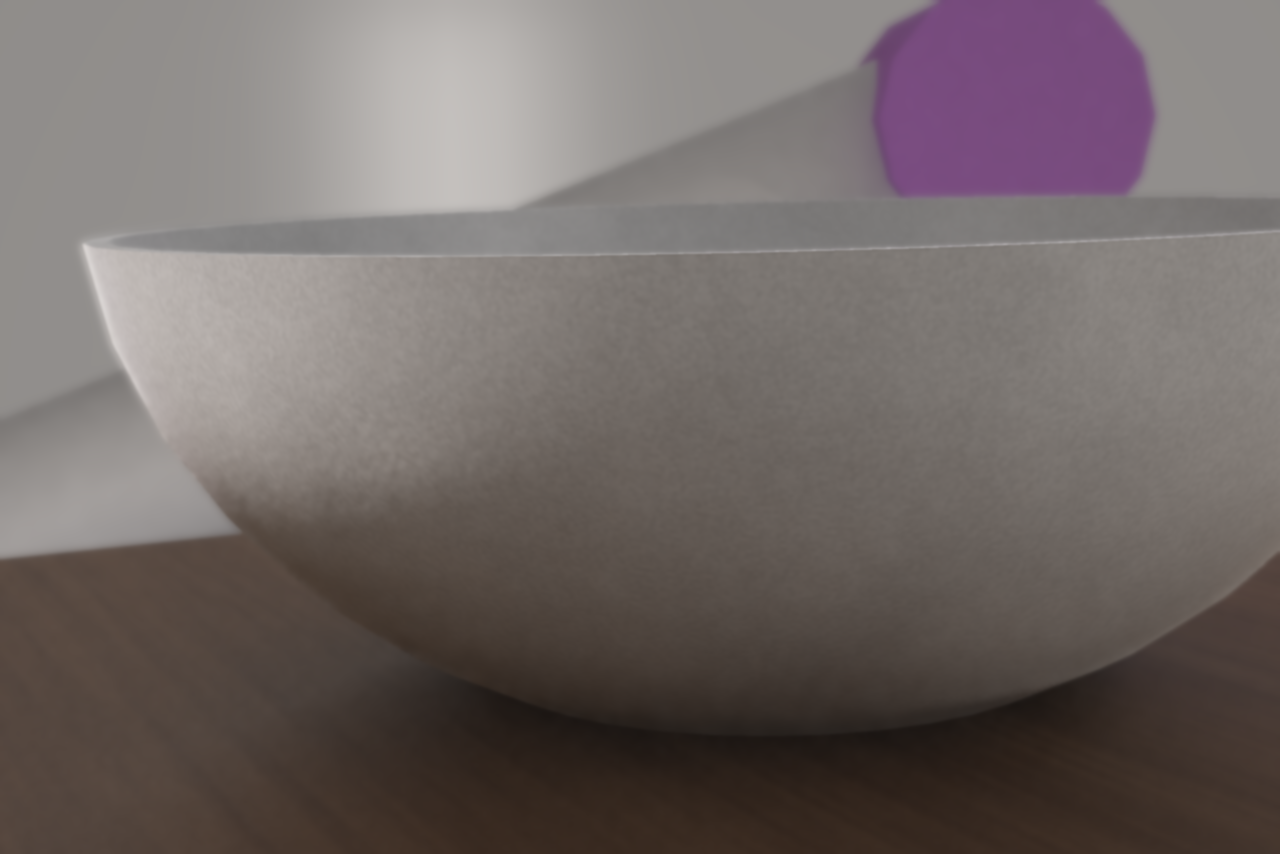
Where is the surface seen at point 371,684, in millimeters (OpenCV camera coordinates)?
(-37, 35, 281)

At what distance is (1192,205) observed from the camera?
33.2 centimetres

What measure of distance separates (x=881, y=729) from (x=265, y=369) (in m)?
0.089

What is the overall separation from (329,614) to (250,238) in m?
0.061

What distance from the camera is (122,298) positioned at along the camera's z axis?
24.0 centimetres

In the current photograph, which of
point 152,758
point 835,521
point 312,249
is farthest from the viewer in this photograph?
point 312,249

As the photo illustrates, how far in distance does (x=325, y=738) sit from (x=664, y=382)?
83 millimetres

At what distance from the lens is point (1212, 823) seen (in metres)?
0.216

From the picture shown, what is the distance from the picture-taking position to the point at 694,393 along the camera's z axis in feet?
0.651

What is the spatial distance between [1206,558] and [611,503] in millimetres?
70

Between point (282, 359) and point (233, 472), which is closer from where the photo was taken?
point (282, 359)

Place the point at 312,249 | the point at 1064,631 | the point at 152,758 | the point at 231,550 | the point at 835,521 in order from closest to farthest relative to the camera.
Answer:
the point at 835,521, the point at 1064,631, the point at 152,758, the point at 312,249, the point at 231,550

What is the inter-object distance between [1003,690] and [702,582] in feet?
0.161

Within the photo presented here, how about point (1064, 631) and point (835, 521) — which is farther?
point (1064, 631)

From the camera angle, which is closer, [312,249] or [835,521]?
[835,521]

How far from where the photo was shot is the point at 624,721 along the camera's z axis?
0.830 ft

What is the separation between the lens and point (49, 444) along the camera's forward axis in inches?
31.16

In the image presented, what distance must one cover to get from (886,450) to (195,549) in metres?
0.212

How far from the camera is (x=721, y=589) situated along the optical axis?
0.700ft

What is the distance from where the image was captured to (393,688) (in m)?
0.279

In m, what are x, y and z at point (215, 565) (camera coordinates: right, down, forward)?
(-0.076, 0.025, 0.367)

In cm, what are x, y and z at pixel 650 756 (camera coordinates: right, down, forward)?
(0.1, 3.9, 24.5)

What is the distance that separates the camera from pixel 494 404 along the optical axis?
0.205 meters
